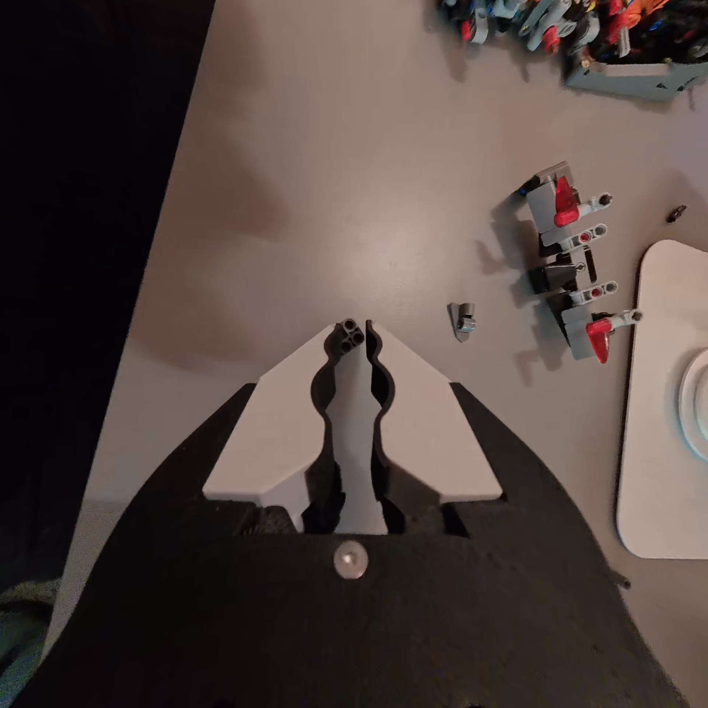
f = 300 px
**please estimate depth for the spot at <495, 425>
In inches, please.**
3

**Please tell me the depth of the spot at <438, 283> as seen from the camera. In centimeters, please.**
18

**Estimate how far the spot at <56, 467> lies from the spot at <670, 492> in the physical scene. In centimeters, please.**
37

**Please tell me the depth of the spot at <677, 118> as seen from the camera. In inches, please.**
9

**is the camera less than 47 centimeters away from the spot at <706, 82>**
Yes

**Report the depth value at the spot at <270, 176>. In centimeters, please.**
15

